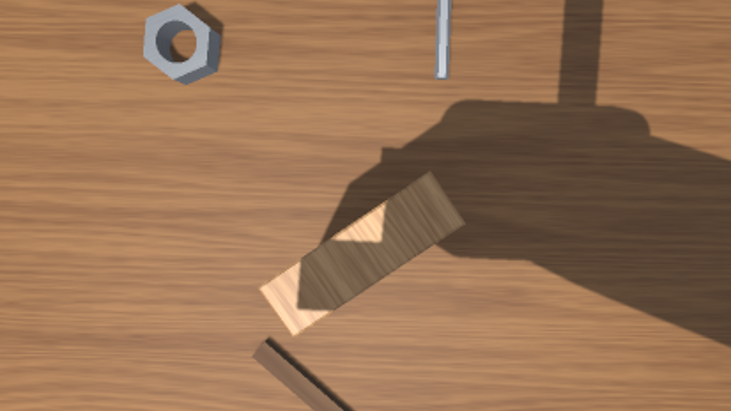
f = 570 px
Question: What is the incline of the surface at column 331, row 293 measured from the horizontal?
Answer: ~0 degrees.

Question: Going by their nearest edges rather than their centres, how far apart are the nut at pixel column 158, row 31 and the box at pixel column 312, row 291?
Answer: ~4 inches.

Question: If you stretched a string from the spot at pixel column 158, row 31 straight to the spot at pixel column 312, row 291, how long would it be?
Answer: ~7 inches.

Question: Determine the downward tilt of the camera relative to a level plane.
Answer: ~85 degrees.

